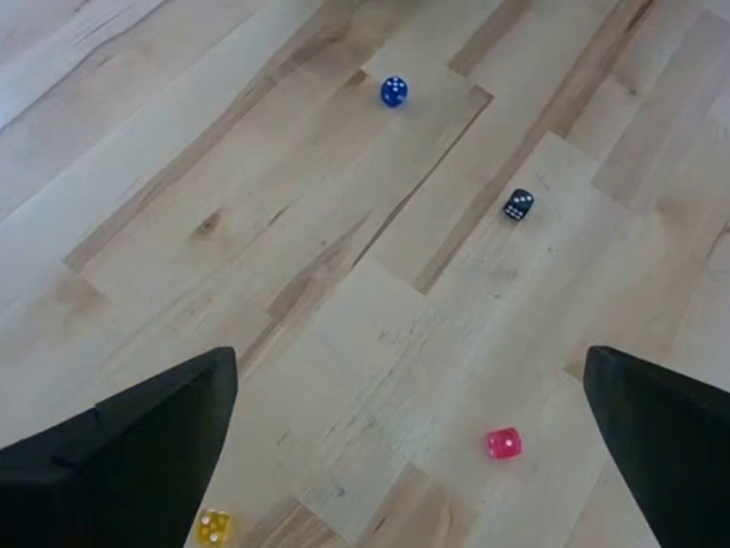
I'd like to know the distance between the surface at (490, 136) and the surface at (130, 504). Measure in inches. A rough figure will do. 12
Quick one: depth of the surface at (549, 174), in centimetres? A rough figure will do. 33
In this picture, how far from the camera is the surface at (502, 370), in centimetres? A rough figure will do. 27
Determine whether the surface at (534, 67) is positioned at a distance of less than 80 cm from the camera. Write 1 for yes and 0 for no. 1
